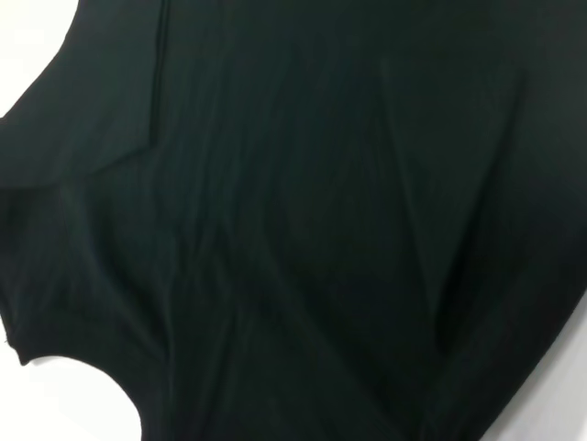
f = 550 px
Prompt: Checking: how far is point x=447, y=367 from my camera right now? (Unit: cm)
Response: 21.5 cm

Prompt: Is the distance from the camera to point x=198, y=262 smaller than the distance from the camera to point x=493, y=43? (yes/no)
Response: No

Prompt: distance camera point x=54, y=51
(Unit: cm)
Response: 50.6 cm

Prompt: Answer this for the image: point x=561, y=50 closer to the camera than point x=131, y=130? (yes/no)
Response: Yes

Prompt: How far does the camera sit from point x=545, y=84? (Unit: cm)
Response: 22.8 cm

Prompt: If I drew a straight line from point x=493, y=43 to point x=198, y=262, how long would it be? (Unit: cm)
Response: 18.6 cm

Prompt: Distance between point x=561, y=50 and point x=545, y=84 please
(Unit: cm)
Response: 1.5 cm

